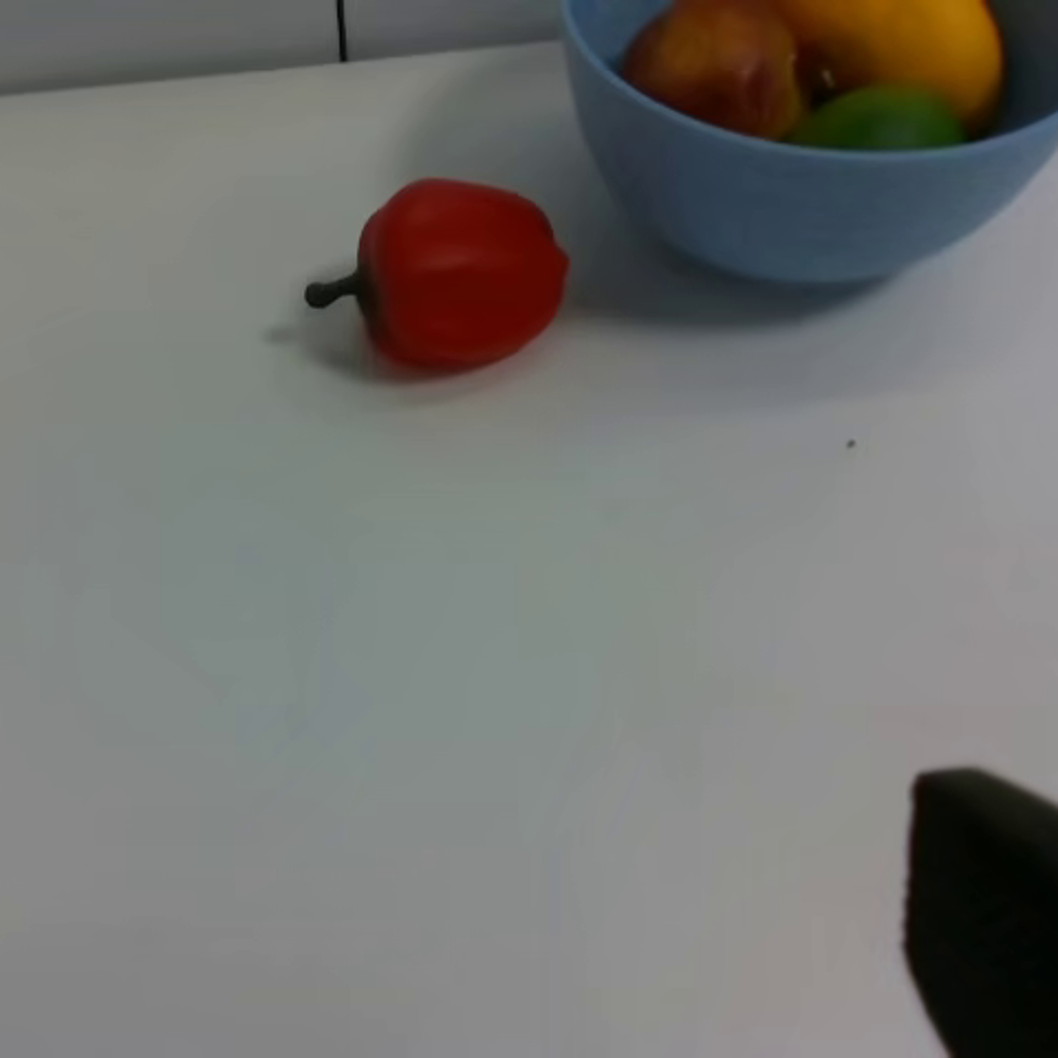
What width must the gripper clear to close on the red pepper?
a. 7 centimetres
b. 5 centimetres
a
i need the depth for the red pepper
a. 47 centimetres
b. 80 centimetres
c. 28 centimetres
a
